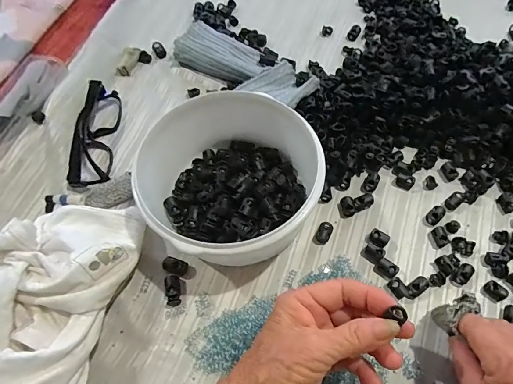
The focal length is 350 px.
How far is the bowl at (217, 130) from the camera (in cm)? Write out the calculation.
Endpoints: (131, 177), (325, 177)
Real span: about 18.5 cm
Apparent span = 325 - 131 = 194 px
Depth = focal length * real span / apparent span = 350 * 18.5 / 194 = 33.4 cm
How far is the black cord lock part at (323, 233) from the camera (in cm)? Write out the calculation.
Endpoints: (329, 222), (317, 244)
Real span: about 2.5 cm
Apparent span = sqrt((329 - 317)^2 + (244 - 222)^2) = 25 px
Depth = focal length * real span / apparent span = 350 * 2.5 / 25 = 35.0 cm
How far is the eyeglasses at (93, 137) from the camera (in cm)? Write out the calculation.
Endpoints: (101, 81), (81, 189)
Real span: about 12.1 cm
Apparent span = sqrt((101 - 81)^2 + (189 - 81)^2) = 110 px
Depth = focal length * real span / apparent span = 350 * 12.1 / 110 = 38.5 cm
